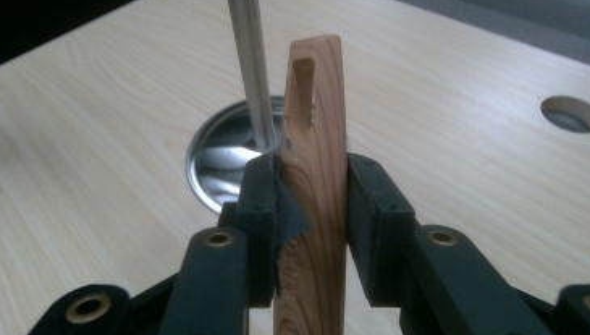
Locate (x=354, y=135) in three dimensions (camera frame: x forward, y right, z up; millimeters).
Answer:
(330, 55, 30)

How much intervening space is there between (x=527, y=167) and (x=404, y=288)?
28.5 cm

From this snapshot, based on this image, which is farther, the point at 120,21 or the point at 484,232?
the point at 120,21

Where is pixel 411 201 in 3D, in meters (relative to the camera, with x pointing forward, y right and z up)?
(0.288, 0.093, -0.027)

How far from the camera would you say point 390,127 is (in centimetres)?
33.5

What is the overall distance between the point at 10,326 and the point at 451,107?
0.408m

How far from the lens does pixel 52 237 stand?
0.278 m

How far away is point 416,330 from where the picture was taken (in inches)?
2.79

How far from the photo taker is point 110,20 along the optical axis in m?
0.464

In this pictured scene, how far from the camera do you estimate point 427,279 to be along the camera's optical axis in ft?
0.213

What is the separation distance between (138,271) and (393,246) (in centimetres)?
23.8

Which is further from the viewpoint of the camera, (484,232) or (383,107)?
(383,107)

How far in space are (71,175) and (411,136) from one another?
31.6cm

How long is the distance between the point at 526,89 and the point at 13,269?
1.595ft

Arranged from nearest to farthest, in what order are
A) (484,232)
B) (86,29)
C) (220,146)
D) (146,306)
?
(146,306)
(484,232)
(220,146)
(86,29)

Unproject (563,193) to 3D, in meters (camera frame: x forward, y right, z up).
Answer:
(0.288, 0.212, -0.020)

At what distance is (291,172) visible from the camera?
0.097 meters

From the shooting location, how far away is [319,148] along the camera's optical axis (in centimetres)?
9.7

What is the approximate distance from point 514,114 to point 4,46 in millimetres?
1196

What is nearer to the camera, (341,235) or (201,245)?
(201,245)

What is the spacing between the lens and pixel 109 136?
0.340 m

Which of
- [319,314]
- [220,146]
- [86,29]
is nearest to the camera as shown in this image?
[319,314]

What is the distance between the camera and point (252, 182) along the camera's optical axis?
0.089m
